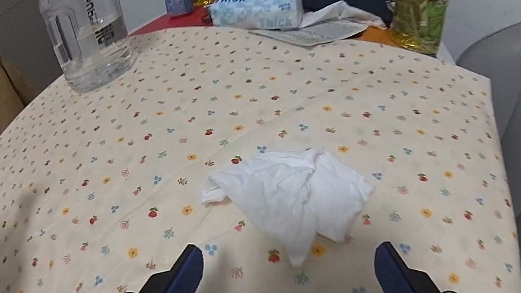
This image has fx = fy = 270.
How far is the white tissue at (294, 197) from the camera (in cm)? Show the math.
True size: about 7.9 cm
Edges: (242, 161), (346, 233)
Size in the image = sqrt((346 - 242)^2 + (233 - 161)^2) = 126 px
Depth = focal length * true size / size in the image = 270 * 7.9 / 126 = 16.9 cm
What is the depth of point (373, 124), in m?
0.23
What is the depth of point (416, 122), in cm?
22.9
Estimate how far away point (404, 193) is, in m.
0.18
